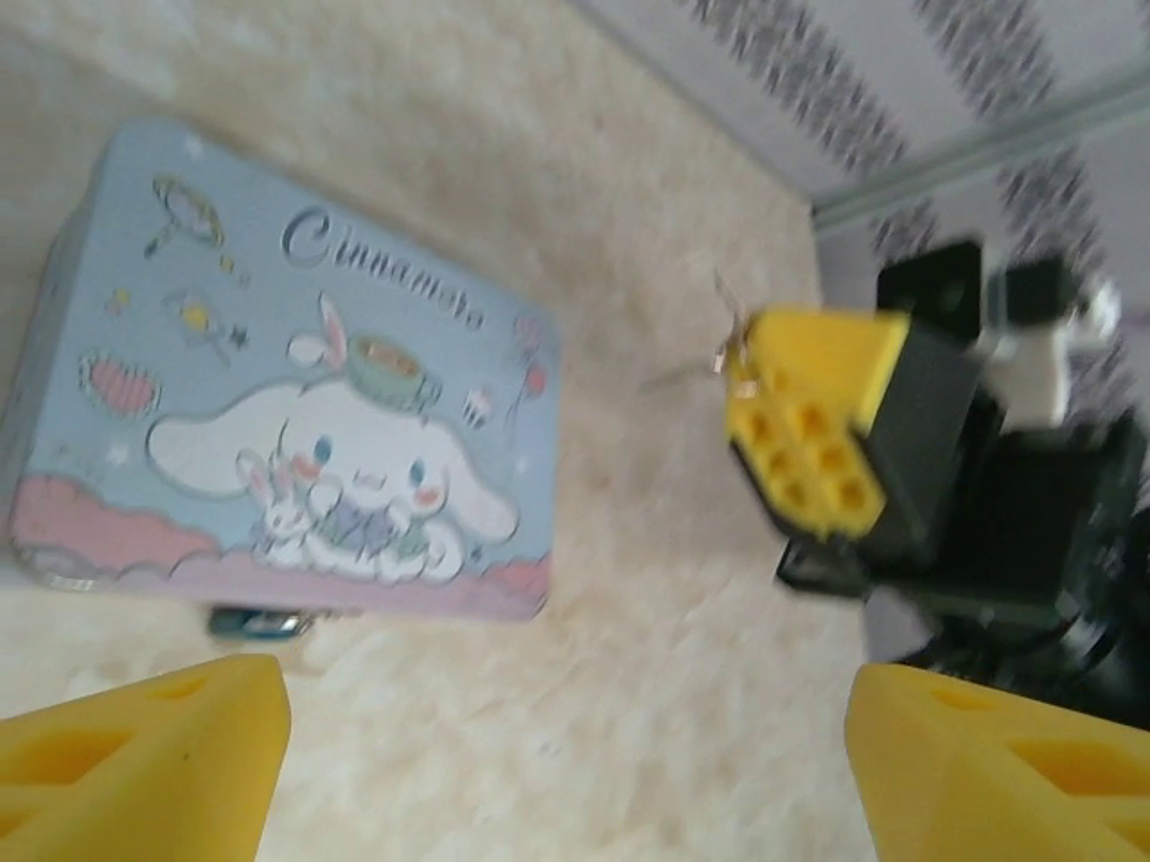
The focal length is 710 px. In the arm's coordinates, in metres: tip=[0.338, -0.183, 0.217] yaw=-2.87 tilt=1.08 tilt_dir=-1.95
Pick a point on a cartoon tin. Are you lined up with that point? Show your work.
Cartoon tin: pixel (274, 439)
Going straight down, the gripper lands at: (90, 676)
Gap right in the image ≈ 0.013 m
Gap up in the image ≈ 0.066 m
Image right, in the arm's axes = (cos(yaw), sin(yaw)) = (cos(-2.87), sin(-2.87)) = (-0.963, -0.268)
Image up, in the arm's axes = (-sin(yaw), cos(yaw)) = (0.268, -0.963)
Move = gap right × image right + gap up × image up = 0.013 × (-0.963, -0.268) + 0.066 × (0.268, -0.963) = (0.005, -0.067) m
Goal = tip + move = (0.338, -0.183) + (0.005, -0.067) = (0.343, -0.250) m
Length of the move = √(0.005² + (-0.067)²) = 0.067 m
Lined up (within 0.02 m)? 0.067 ≥ 0.02, so no
